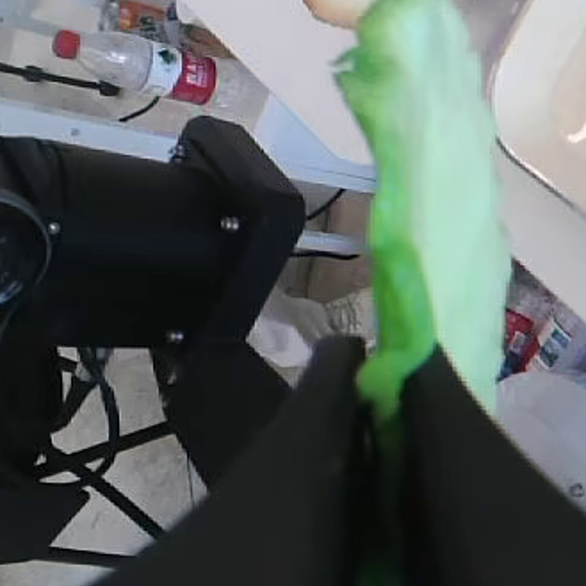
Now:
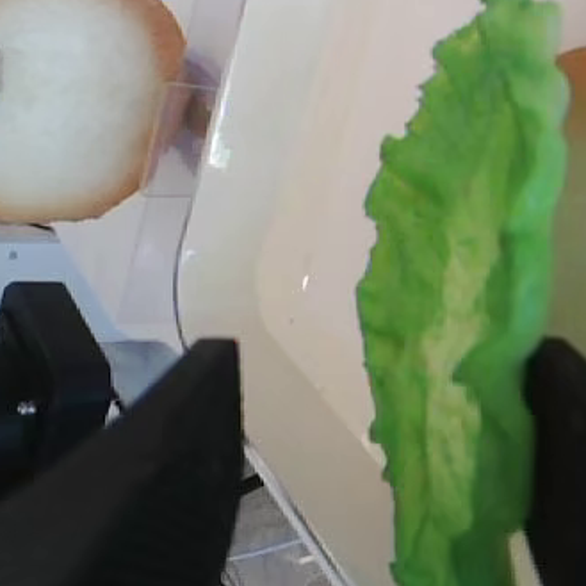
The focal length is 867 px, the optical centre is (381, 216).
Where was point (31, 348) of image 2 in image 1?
[227, 172]
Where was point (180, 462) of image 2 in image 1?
on the gripper
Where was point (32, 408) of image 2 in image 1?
[236, 224]
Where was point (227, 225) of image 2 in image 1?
[543, 42]
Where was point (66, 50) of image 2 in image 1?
out of view
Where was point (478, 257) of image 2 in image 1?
out of view
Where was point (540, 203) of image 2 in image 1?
out of view
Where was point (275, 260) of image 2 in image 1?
[578, 80]
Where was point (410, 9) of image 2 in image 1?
out of view
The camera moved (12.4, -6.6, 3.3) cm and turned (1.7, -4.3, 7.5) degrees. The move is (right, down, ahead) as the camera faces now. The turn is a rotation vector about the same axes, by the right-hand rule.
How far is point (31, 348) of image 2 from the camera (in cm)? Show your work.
Match in image 1: (227, 172)
Lens distortion: small
With the camera's turn undone = (227, 172) rotated by (-1.7, 4.3, -7.5) degrees = (291, 214)
Disparity in x = 291 - 31 = 260 px
Pixels from centre = 291 - 381 = -90 px
Depth = (focal length * move right - pixels from centre * move ahead) / disparity = (867 * 12.4 - (-90) * 3.3) / 260 = (10750.8 - (-297)) / 260 = 11047.8 / 260 = 42.5 cm
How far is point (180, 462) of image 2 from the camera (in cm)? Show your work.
Match in image 1: it moves with the camera, so can't triangulate
Depth by eye ≈ 9.0 cm
